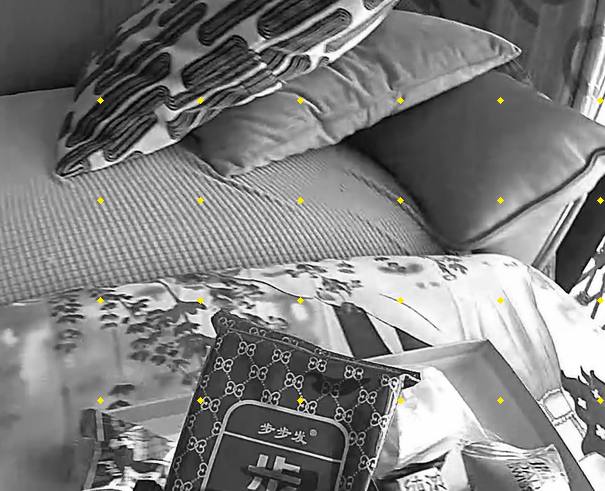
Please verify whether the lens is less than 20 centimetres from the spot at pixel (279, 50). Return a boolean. false
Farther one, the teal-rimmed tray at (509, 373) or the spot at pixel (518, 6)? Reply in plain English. The spot at pixel (518, 6) is farther.
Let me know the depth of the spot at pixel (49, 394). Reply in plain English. Depth: 25.4 centimetres.
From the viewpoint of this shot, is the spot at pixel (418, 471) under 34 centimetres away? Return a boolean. true
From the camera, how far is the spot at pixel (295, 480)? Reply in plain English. I'd estimate 10.2 centimetres.
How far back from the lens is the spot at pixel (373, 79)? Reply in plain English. Around 53.3 centimetres.
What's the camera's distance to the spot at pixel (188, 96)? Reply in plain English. 44.8 centimetres or so.
